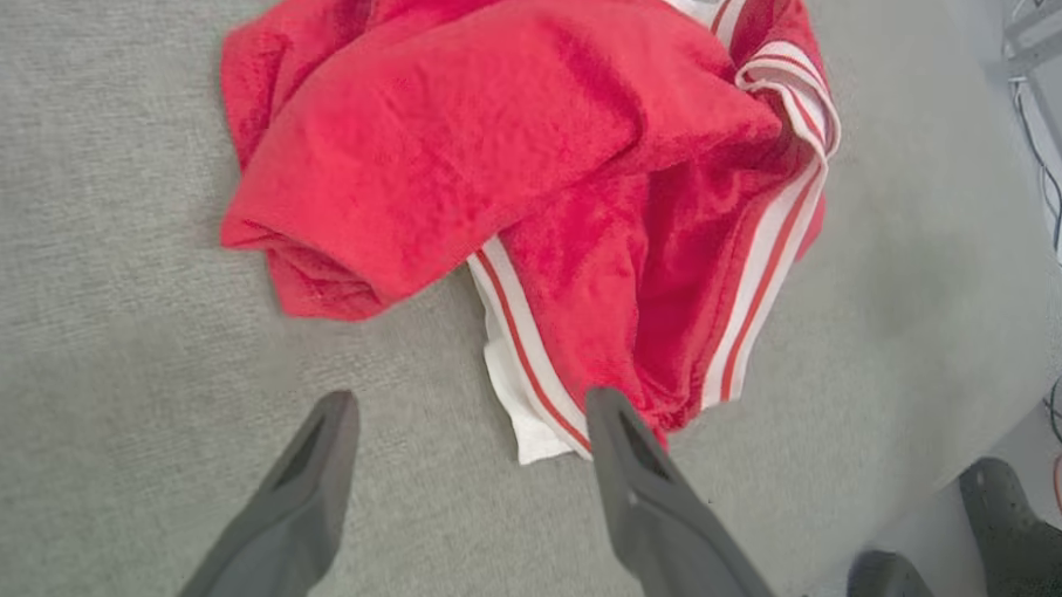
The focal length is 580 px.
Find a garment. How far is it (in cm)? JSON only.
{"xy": [543, 124], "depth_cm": 17.3}
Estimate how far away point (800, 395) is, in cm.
30.5
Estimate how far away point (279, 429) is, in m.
0.191
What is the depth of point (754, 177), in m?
0.214
